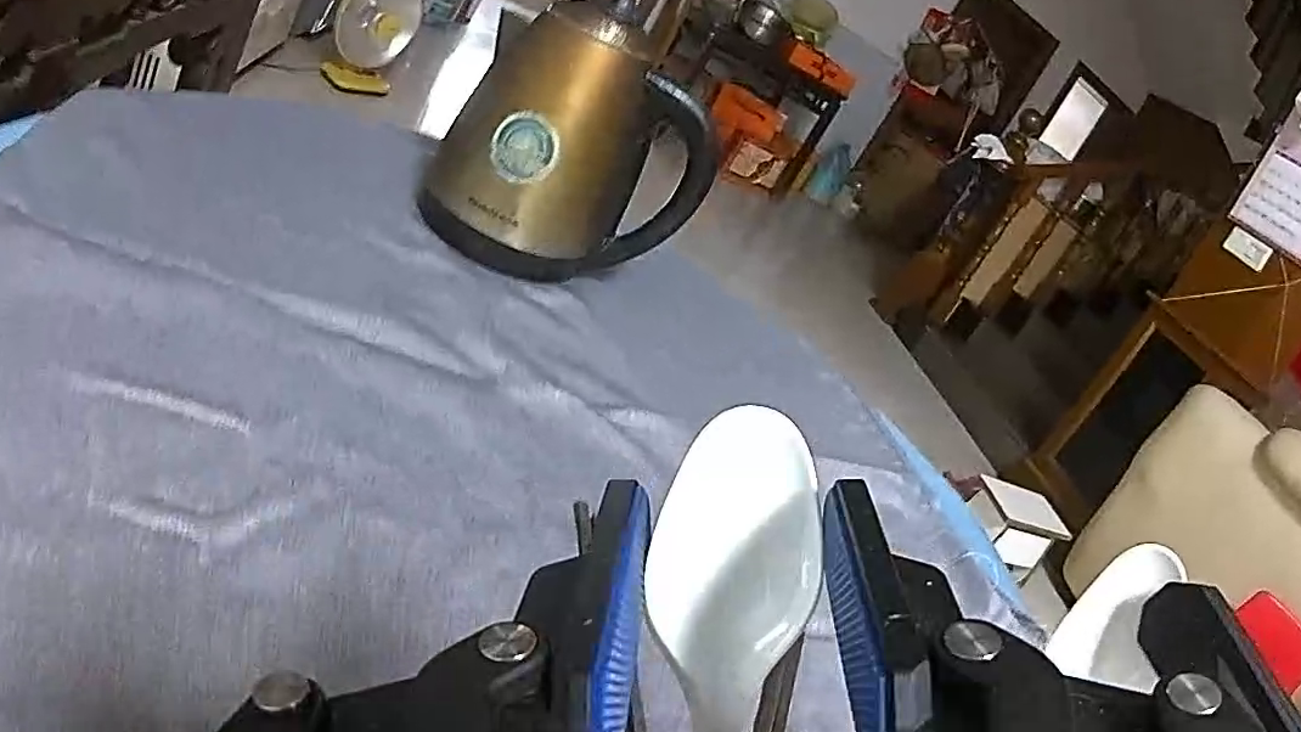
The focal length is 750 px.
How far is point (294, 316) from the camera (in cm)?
37.4
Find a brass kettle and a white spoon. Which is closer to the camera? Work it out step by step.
Brass kettle: pixel (529, 186), depth ≈ 53.6 cm
White spoon: pixel (738, 538), depth ≈ 12.7 cm
Compare the depths: 12.7 < 53.6
Answer: white spoon
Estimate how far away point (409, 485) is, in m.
0.330
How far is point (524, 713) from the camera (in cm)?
7.2
